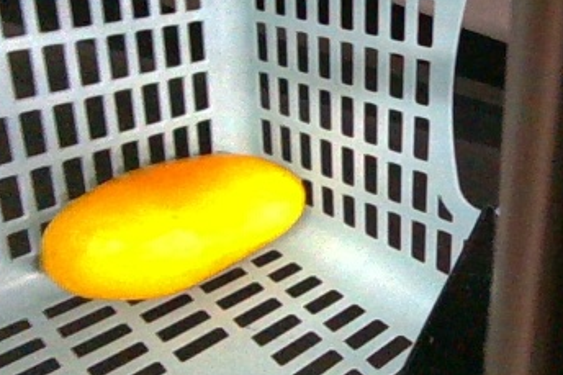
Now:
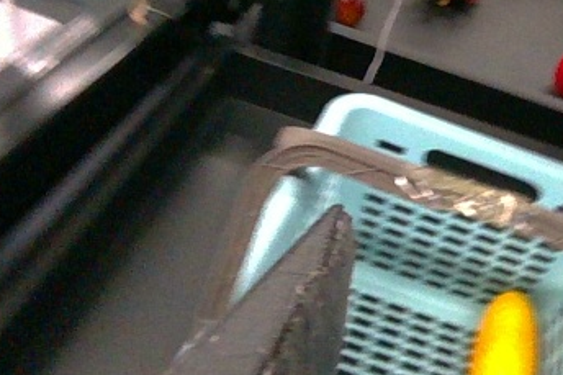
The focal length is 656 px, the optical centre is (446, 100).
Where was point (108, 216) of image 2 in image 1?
out of view
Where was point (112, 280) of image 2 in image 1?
out of view
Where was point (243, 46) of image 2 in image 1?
out of view
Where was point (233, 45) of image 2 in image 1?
out of view
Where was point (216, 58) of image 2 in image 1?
out of view
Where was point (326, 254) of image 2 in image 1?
on the gripper
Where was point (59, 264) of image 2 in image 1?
out of view
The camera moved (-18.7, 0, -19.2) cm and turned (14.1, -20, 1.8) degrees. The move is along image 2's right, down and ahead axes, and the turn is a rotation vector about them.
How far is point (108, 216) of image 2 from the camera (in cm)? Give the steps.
Match in image 1: out of view, so can't triangulate
Depth ≈ 58.3 cm
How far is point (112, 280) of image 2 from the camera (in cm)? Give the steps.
Match in image 1: out of view, so can't triangulate
Depth ≈ 57.4 cm
